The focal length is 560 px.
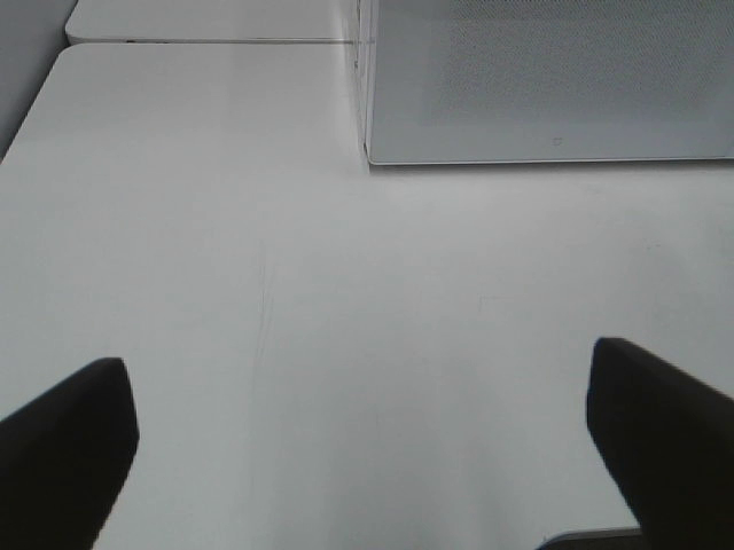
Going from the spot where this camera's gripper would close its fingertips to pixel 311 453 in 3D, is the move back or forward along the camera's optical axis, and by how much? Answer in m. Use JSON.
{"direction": "forward", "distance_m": 0.234}

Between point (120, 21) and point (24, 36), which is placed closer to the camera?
point (24, 36)

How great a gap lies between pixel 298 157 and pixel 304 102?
9.4cm

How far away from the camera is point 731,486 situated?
0.080 metres

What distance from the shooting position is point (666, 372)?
0.331 feet

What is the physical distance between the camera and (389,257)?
1.528ft

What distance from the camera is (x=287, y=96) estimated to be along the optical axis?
2.042ft

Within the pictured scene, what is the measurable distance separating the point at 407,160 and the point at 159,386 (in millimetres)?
285

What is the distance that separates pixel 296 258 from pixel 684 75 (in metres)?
0.354

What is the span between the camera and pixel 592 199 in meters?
0.510

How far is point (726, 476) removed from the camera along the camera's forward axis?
0.265 feet

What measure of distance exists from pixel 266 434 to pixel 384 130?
10.75 inches

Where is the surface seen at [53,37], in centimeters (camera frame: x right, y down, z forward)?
(-38.7, -26.5, 71.0)

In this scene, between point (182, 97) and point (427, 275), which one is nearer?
point (427, 275)

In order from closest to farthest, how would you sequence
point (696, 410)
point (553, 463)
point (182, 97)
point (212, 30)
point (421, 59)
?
point (696, 410) < point (553, 463) < point (421, 59) < point (182, 97) < point (212, 30)

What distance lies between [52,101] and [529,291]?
0.534 meters

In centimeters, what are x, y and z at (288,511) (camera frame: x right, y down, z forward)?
(-4.4, 15.2, 33.1)

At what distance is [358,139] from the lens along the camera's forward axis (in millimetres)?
572

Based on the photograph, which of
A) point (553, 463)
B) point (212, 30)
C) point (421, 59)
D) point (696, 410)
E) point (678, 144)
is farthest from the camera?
point (212, 30)

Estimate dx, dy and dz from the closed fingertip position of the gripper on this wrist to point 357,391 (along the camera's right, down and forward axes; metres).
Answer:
(-0.005, 0.064, 0.263)

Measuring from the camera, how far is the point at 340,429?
1.199ft

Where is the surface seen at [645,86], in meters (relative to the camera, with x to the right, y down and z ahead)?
(0.235, -0.137, 0.478)

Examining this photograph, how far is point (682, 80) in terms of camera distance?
1.562ft

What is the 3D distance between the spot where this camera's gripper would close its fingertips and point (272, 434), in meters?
0.264

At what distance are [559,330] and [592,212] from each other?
13.5cm

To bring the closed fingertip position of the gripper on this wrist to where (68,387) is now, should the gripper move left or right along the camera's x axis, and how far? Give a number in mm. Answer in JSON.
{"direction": "left", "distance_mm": 53}
